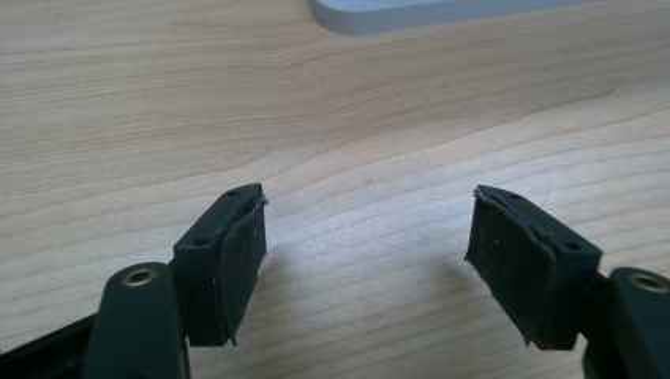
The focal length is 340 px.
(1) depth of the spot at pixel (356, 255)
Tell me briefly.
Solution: 11.3 centimeters.
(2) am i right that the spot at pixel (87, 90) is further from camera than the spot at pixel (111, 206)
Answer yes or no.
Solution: Yes.
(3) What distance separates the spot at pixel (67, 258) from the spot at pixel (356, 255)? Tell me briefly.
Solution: Roughly 9.5 centimeters in a straight line.
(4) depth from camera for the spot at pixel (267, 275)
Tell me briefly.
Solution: Somewhere near 10.9 centimeters.
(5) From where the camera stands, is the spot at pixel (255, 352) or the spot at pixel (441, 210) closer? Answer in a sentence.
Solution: The spot at pixel (255, 352) is closer to the camera.
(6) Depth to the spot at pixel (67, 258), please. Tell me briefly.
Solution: About 11.1 centimeters from the camera.
